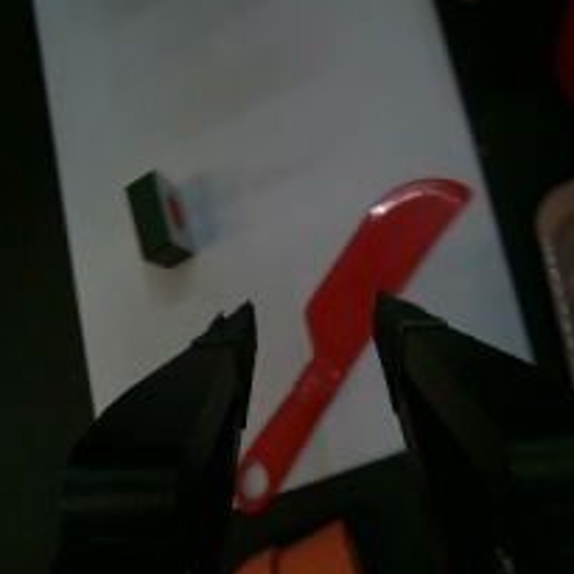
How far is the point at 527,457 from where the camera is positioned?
0.071 metres

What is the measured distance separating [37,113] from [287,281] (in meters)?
0.210

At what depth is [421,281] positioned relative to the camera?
263 mm

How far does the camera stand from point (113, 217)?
30.3cm

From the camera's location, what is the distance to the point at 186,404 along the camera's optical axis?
8.7 cm

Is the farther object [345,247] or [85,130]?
[85,130]

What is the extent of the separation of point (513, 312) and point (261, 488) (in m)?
0.169

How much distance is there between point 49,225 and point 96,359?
8.2 cm

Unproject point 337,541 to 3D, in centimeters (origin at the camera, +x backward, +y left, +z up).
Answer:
(-23.3, -2.7, -10.1)

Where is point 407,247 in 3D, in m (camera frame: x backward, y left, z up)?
(-0.265, -0.073, 0.018)

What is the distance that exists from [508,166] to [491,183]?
0.041 ft

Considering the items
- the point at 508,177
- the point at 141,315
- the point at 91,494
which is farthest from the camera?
the point at 141,315

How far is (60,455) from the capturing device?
0.297m

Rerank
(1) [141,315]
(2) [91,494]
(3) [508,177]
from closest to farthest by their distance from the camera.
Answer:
(2) [91,494] → (3) [508,177] → (1) [141,315]

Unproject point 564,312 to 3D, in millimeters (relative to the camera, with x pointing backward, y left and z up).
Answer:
(-246, -159, -11)

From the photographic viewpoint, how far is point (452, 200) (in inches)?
10.36

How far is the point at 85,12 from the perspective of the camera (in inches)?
12.57

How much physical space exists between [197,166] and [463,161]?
0.561 ft

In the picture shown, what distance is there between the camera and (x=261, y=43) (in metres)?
0.293

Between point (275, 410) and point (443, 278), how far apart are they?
0.118 metres

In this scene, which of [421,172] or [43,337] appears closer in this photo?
[421,172]

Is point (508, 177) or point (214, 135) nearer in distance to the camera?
point (508, 177)

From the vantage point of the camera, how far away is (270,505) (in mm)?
270
